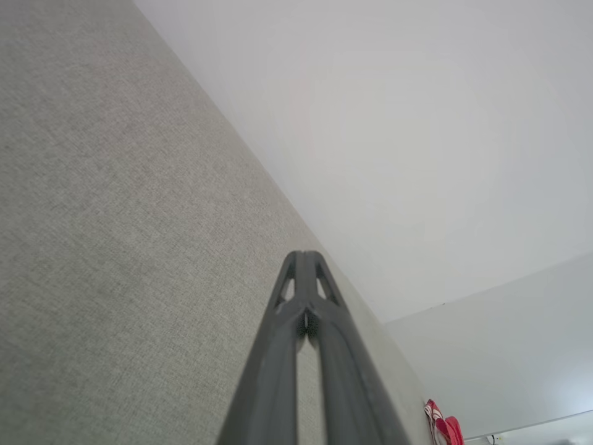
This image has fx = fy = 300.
How much distance separates the camera from point (x=71, y=162)?
(A) 47mm (B) 92mm (C) 177mm (D) 25mm
Answer: (C) 177mm
Which lies at the greater depth: point (x=156, y=144) or point (x=14, y=244)?
(A) point (x=156, y=144) (B) point (x=14, y=244)
Answer: (A) point (x=156, y=144)
how far away is point (x=81, y=110) from the camera in this shot
(A) 199mm (B) 92mm (C) 428mm
Answer: (A) 199mm
Give me the range from the camera to point (x=8, y=368).
(A) 1011mm (B) 496mm (C) 120mm (D) 244mm
Answer: (C) 120mm
